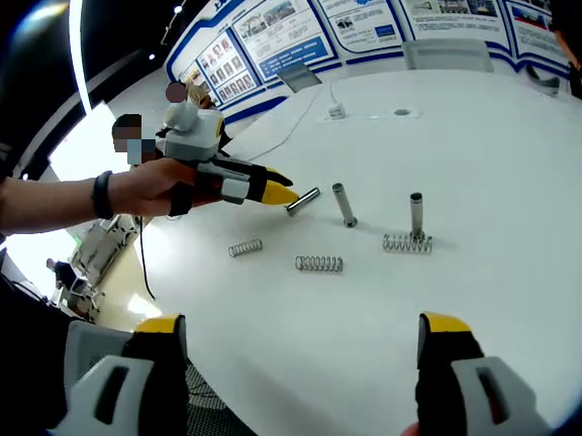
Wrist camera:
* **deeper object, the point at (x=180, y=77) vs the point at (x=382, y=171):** The point at (x=180, y=77).
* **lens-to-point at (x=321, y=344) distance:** 6 inches.
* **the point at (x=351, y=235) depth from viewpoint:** 9 inches.
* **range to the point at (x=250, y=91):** 108 inches.
